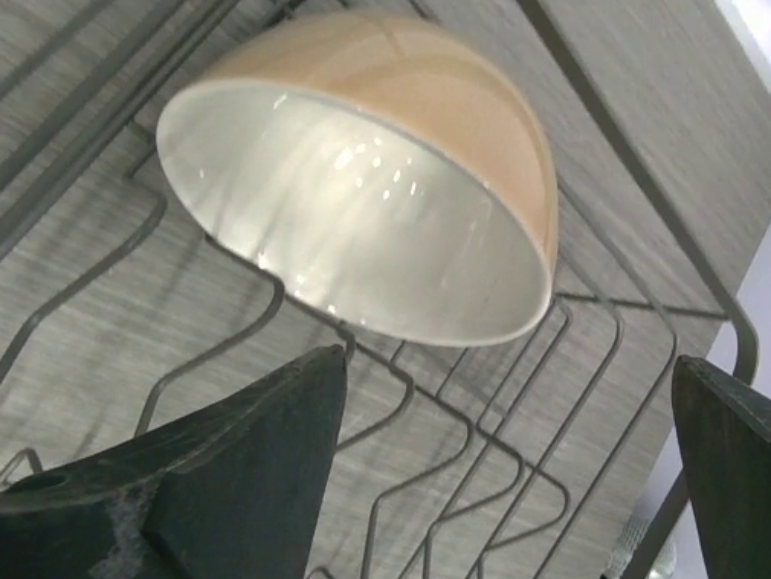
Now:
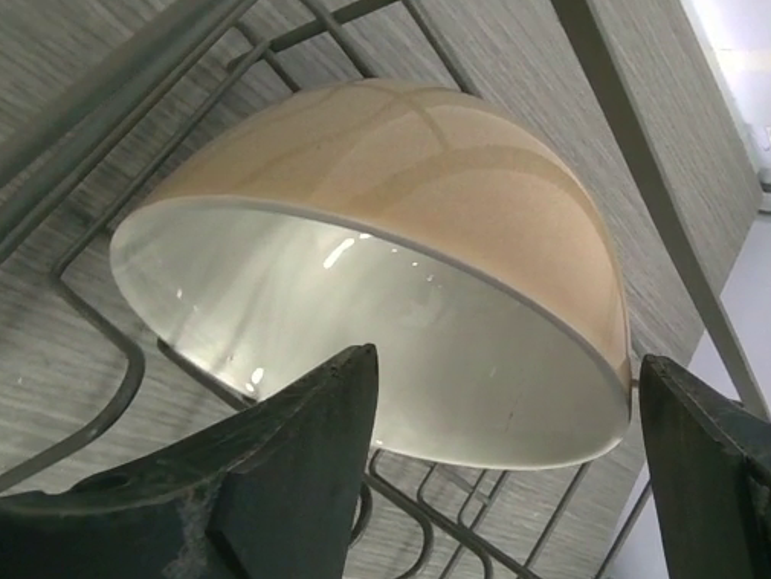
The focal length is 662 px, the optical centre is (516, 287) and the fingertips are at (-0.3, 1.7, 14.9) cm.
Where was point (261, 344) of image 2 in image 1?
[287, 246]
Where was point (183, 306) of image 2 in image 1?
[220, 199]
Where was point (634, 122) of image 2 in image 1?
[559, 40]
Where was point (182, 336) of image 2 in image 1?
[221, 230]
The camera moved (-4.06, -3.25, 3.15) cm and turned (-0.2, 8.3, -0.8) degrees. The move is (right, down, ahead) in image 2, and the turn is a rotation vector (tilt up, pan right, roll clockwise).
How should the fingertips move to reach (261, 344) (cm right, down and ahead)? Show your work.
In image 1: (287, 246)
Lens distortion: small
Without the rotation = (287, 246) rotated by (0.2, -8.3, 0.8) degrees = (174, 237)
Disparity in y = 237 - 344 = -107 px
Pixels from centre = 237 - 287 = -50 px
Depth = (focal length × move down - pixels from centre × move ahead) / disparity = (662 × (-3.25) - (-50) × 3.15) / (-107) = (-2151.5 - (-157.5)) / (-107) = -1994 / (-107) = 18.6 cm
Right of the camera = (x - centre x) × depth / focal length = (261 - 516) × 18.6 / 662 = -7.2 cm
Down from the camera = (y - centre y) × depth / focal length = (344 - 287) × 18.6 / 662 = 1.6 cm
Offset = (right, down, depth) - fingertips = (-7.2, 1.6, 18.6) - (-0.3, 1.7, 14.9) = (-6.9, -0.1, 3.7) cm
If I closed now, would that point be between the fingertips? no
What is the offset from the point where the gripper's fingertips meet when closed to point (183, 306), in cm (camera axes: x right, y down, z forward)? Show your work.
In image 1: (220, 199)
Lens distortion: small
Without the rotation = (220, 199) rotated by (0.2, -8.3, 0.8) degrees = (97, 184)
Disparity in y = 184 - 306 = -122 px
Pixels from centre = 184 - 287 = -103 px
Depth = (focal length × move down - pixels from centre × move ahead) / disparity = (662 × (-3.25) - (-103) × 3.15) / (-122) = (-2151.5 - (-324.45)) / (-122) = -1827.05 / (-122) = 15.0 cm
Right of the camera = (x - centre x) × depth / focal length = (183 - 516) × 15.0 / 662 = -7.5 cm
Down from the camera = (y - centre y) × depth / focal length = (306 - 287) × 15.0 / 662 = 0.4 cm
Offset = (right, down, depth) - fingertips = (-7.5, 0.4, 15.0) - (-0.3, 1.7, 14.9) = (-7.2, -1.3, 0.1) cm
If I closed now, would that point be between the fingertips? no
